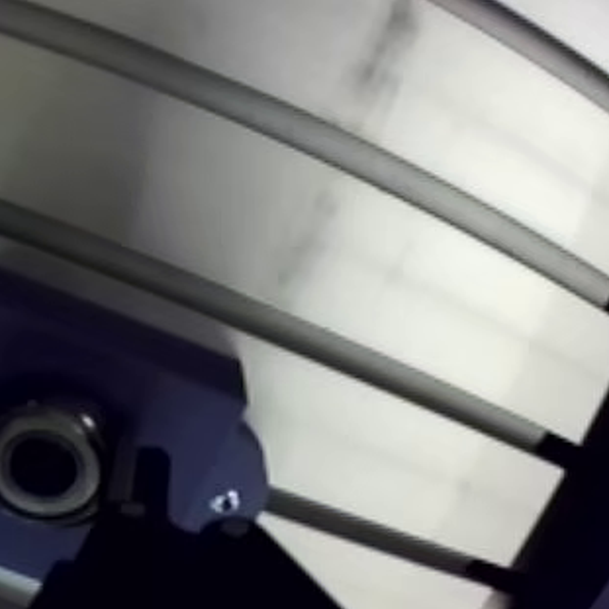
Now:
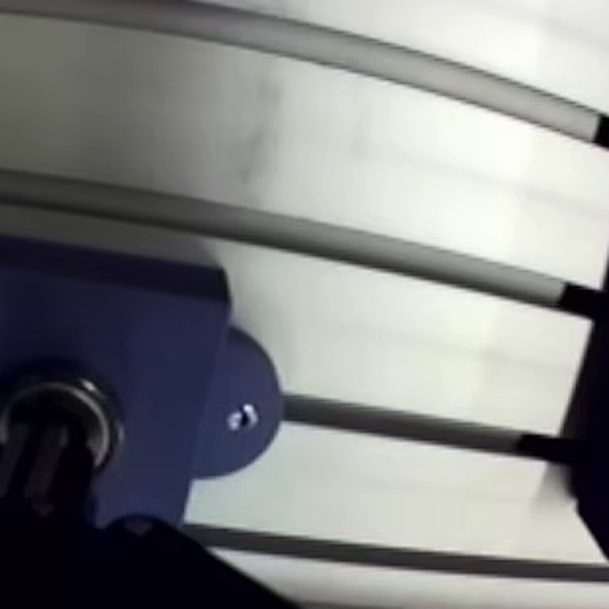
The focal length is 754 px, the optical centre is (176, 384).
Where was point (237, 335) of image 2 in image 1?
[243, 429]
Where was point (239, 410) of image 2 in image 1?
[224, 494]
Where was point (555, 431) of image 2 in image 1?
[506, 563]
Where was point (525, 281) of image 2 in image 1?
[511, 423]
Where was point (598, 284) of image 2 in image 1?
[578, 439]
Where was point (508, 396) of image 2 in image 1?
[471, 525]
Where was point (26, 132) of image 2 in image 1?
[82, 187]
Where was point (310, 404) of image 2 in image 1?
[290, 500]
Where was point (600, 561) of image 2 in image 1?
out of view
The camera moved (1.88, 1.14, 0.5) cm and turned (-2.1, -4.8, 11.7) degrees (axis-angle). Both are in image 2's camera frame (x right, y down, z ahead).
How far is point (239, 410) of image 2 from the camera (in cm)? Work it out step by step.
Match in image 1: (224, 494)
Lens distortion: small
Without the rotation = (224, 494) rotated by (2.1, 4.8, -11.7) degrees = (306, 449)
Disparity in x = 306 - 239 = 67 px
Pixels from centre = 306 - 176 = 130 px
Depth = (focal length × move right - pixels from centre × move ahead) / disparity = (754 × 1.88 - 130 × 0.5) / 67 = (1417.52 - 65) / 67 = 1352.52 / 67 = 20.2 cm
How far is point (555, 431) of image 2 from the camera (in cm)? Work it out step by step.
Match in image 1: (506, 563)
Lens distortion: too large to triangulate
Estimated depth ≈ 21.7 cm
